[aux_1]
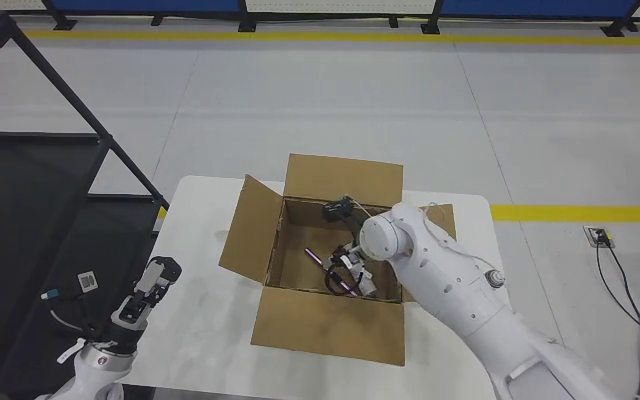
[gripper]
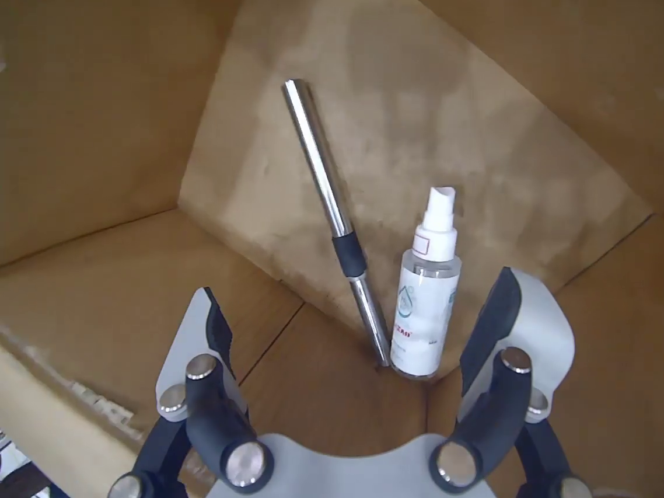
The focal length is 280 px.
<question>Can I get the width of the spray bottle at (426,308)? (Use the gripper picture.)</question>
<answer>39 mm</answer>
